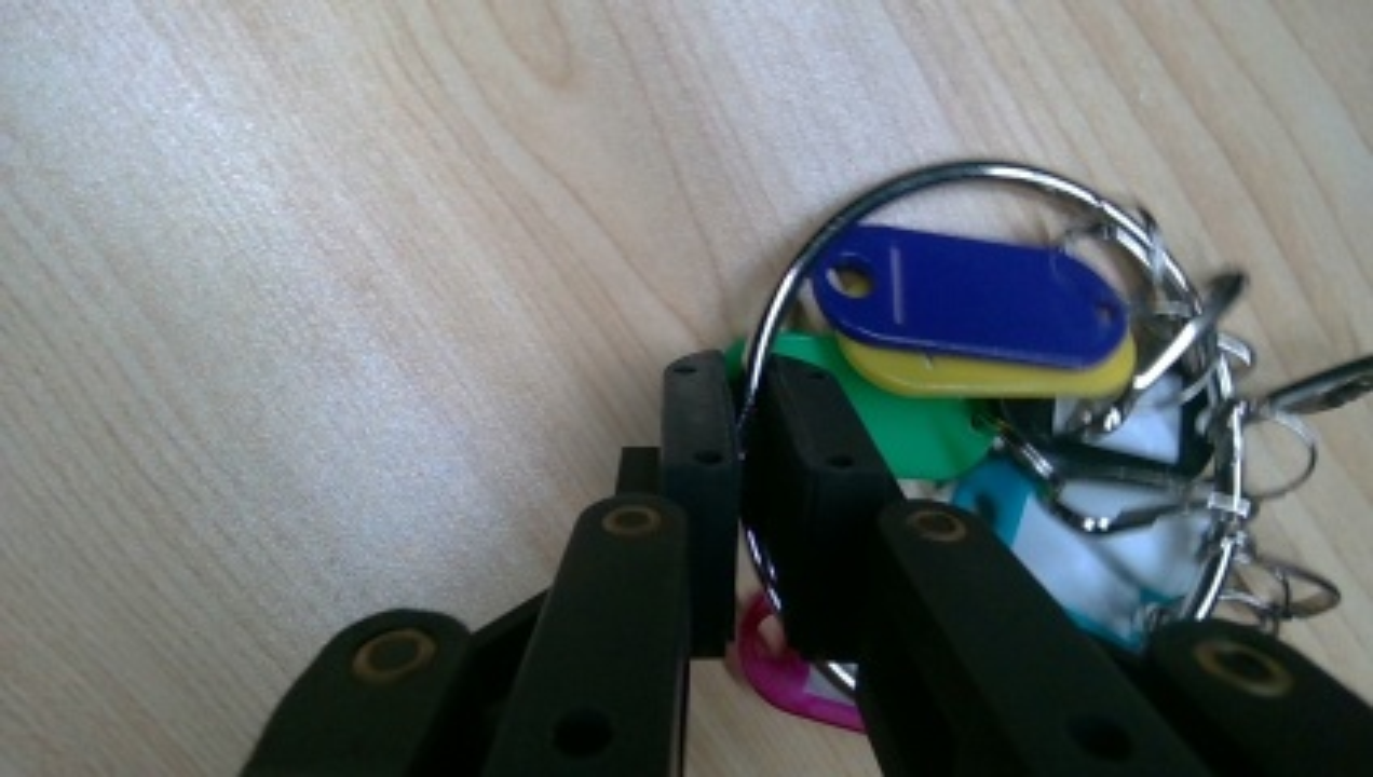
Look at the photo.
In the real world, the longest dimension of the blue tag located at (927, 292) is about 48 millimeters.
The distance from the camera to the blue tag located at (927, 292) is 104 millimeters.
